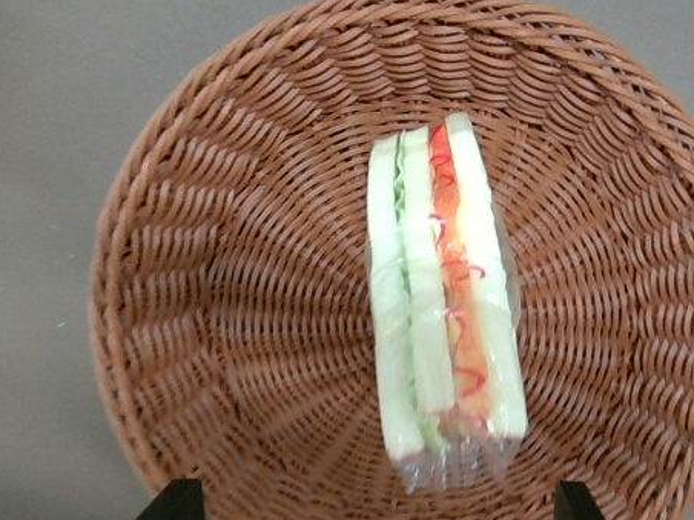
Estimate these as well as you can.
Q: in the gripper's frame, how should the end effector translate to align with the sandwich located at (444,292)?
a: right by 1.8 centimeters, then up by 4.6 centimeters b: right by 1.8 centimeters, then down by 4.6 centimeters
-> a: right by 1.8 centimeters, then up by 4.6 centimeters
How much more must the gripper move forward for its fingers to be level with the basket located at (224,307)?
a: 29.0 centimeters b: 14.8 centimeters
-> b: 14.8 centimeters
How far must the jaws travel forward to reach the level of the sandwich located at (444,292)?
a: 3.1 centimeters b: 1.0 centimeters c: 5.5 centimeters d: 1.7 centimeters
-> c: 5.5 centimeters
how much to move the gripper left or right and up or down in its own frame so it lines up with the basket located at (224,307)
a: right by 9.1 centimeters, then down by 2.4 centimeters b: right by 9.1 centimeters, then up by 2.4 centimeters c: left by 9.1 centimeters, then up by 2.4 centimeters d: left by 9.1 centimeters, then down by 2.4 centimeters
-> c: left by 9.1 centimeters, then up by 2.4 centimeters
